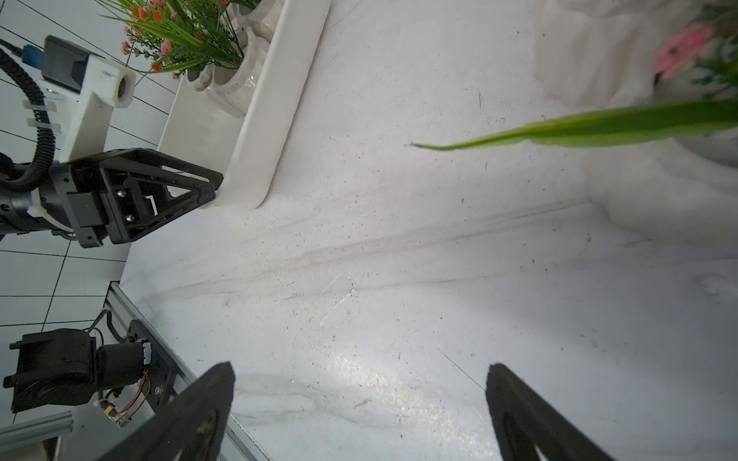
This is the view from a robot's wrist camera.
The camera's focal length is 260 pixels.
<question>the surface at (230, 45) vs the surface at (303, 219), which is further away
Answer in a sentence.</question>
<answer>The surface at (230, 45) is deeper.</answer>
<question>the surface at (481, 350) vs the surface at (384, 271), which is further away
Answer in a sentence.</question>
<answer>The surface at (384, 271) is deeper.</answer>
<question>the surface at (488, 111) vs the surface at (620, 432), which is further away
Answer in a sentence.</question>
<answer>The surface at (488, 111) is deeper.</answer>
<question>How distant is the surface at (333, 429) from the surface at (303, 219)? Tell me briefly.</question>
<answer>About 20.4 centimetres.</answer>
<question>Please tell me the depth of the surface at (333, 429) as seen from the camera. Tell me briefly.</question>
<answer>Estimated at 23.9 centimetres.</answer>
